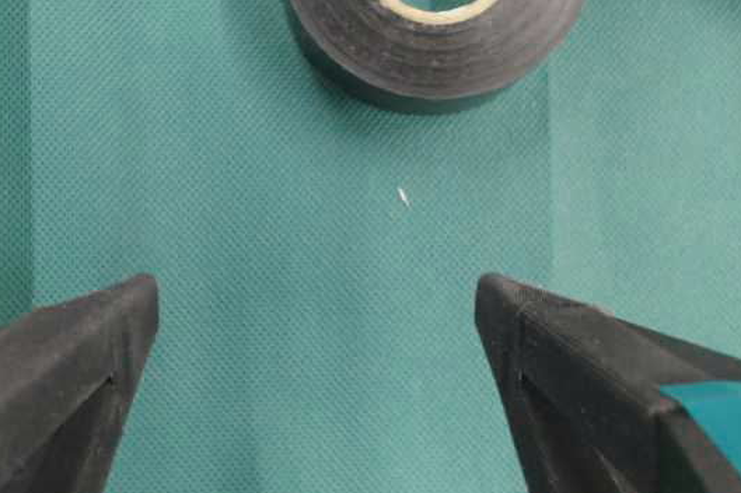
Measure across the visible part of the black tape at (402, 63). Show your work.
Actual size ≈ 6.3 cm
Edges: (292, 22), (573, 22)
Size in the image = 573 − 292 = 281 px
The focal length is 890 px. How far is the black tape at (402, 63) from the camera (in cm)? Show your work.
Distance = focal length × actual size / size in the image = 890 × 6.3 / 281 = 20.0 cm
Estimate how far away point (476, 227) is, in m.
0.21
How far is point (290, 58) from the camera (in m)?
0.21
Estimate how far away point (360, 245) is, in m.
0.21
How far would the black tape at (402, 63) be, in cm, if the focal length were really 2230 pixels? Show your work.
Distance = focal length × actual size / size in the image = 2230 × 6.3 / 281 = 50.0 cm
